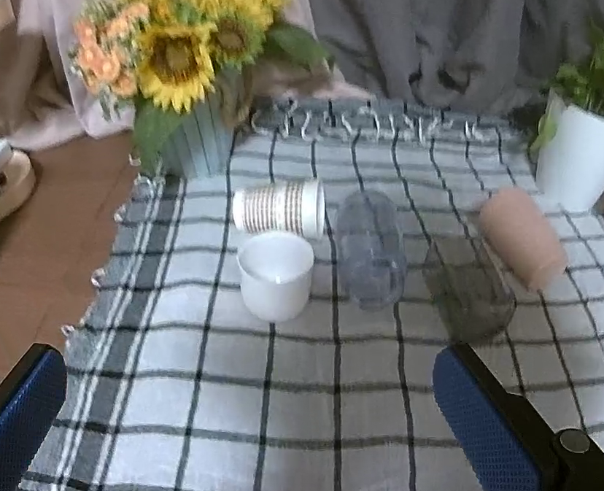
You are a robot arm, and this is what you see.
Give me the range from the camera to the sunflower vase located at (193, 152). 56.0 centimetres
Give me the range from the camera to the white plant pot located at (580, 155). 51.6 centimetres
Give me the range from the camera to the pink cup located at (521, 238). 45.0 centimetres
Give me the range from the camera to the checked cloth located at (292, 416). 34.5 centimetres
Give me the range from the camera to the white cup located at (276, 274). 40.4 centimetres
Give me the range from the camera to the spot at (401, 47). 60.5 centimetres
